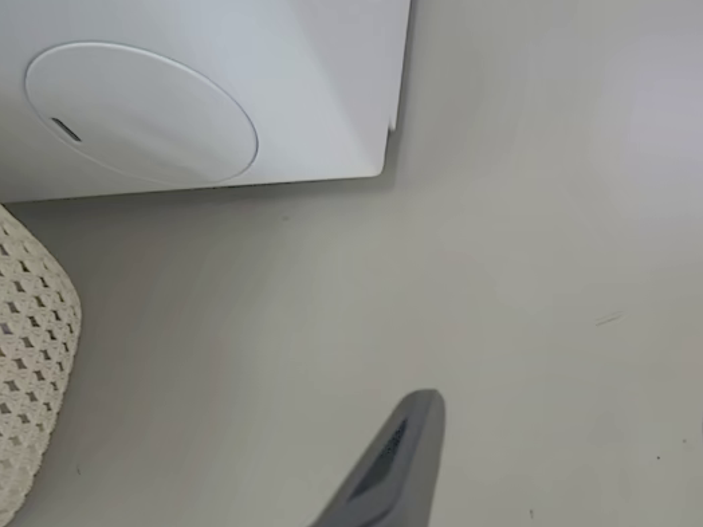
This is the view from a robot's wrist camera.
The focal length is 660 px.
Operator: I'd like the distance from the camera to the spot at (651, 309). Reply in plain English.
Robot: Looks like 30.9 centimetres.
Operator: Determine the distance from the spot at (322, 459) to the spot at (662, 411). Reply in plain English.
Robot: Straight line: 16.6 centimetres.
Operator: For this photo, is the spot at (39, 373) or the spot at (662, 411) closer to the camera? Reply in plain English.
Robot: The spot at (662, 411) is in front.
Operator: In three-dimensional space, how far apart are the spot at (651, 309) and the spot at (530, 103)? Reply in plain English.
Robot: Approximately 15.8 centimetres.
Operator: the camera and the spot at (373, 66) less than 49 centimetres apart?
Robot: yes
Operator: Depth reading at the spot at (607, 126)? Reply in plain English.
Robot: The camera is 37.4 centimetres from the spot at (607, 126).
